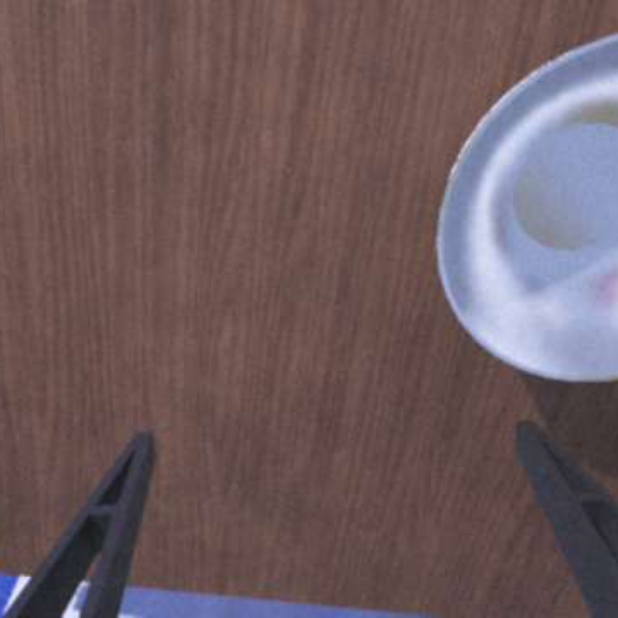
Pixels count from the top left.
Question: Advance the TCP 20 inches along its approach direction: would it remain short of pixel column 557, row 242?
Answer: no

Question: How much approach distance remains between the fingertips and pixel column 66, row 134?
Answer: 0.277 metres ahead.

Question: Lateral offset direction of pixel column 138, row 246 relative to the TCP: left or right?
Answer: Looks like left.

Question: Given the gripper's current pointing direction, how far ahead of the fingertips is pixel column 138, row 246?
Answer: That'd be 0.279 metres.

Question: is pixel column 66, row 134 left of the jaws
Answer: yes

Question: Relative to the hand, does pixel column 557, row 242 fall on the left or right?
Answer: Right, I think.

